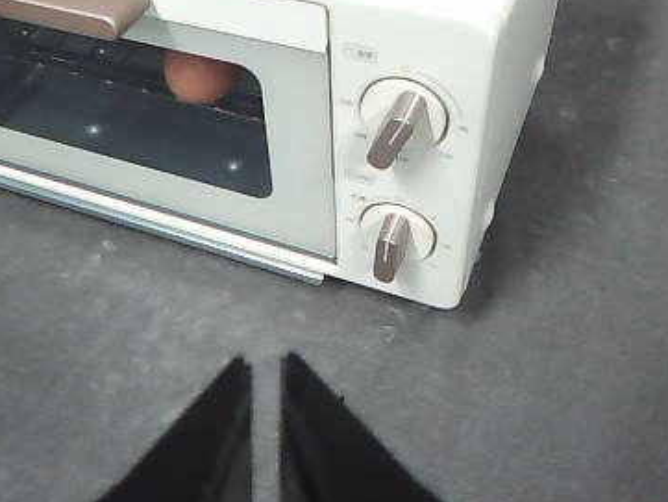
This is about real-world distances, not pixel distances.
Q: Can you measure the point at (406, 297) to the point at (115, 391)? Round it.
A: 16 cm
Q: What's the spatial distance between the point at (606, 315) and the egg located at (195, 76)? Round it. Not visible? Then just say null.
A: 25 cm
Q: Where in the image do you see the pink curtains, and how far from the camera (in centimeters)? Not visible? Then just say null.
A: null
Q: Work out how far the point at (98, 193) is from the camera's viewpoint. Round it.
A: 47 cm
